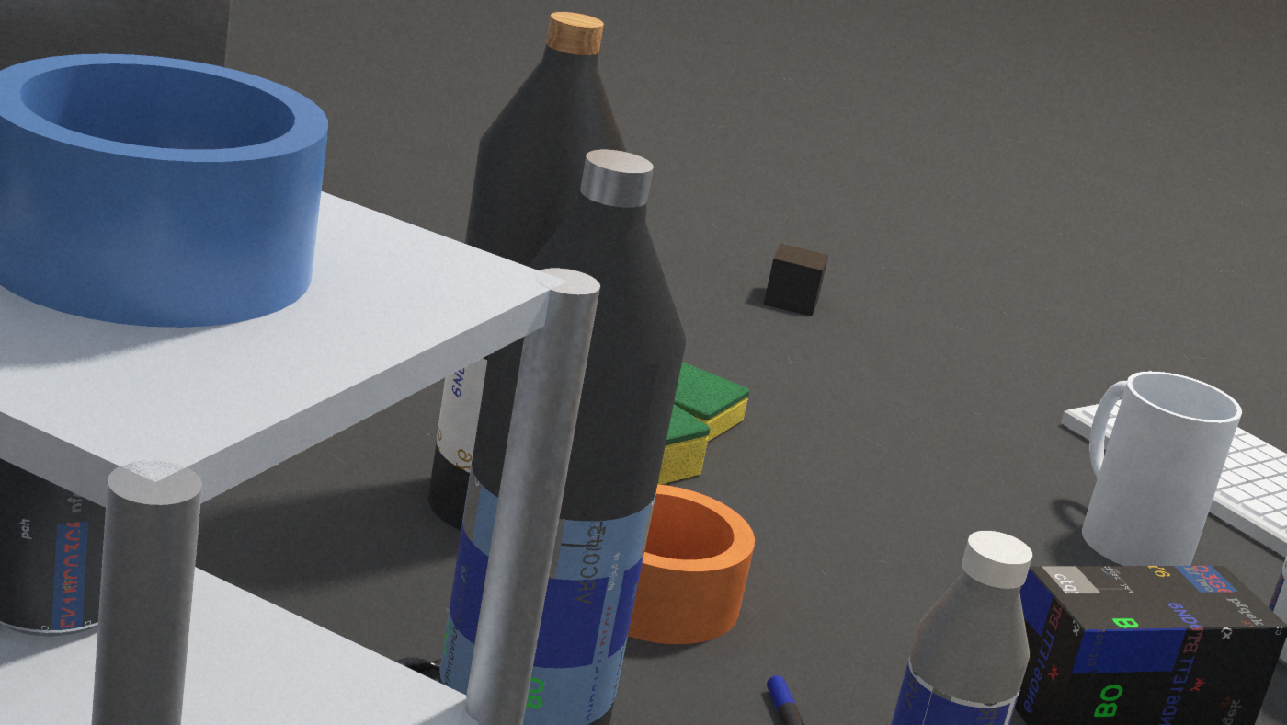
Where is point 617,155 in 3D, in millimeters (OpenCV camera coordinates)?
(-12, -92, 822)

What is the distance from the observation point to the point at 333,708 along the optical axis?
25.18 inches

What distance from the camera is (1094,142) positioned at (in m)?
2.250

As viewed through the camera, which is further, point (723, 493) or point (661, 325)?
point (723, 493)

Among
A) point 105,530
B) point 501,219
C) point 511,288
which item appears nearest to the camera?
point 105,530

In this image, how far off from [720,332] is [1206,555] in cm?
41.8

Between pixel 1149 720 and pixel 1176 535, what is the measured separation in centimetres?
22.3

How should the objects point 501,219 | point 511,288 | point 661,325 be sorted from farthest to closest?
1. point 501,219
2. point 661,325
3. point 511,288

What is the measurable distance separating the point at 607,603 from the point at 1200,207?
4.556 feet

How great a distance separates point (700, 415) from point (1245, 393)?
548mm

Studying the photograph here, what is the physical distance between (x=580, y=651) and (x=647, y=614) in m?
0.174

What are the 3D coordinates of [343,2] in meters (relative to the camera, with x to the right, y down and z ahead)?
(-0.361, -0.433, 2.235)

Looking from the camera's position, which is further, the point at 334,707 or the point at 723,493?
the point at 723,493

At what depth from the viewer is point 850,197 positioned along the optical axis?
6.153ft

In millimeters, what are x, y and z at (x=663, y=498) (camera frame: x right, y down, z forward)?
(12, 81, 1110)

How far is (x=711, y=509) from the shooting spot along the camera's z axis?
1.102 metres

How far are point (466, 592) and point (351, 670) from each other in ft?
0.696

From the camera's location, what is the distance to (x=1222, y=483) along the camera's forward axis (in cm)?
134.4

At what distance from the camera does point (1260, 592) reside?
123.4 cm

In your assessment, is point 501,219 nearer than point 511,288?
No

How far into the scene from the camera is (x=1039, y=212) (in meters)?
1.940

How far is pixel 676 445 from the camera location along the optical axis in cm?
121.6

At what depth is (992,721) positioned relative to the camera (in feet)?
2.844
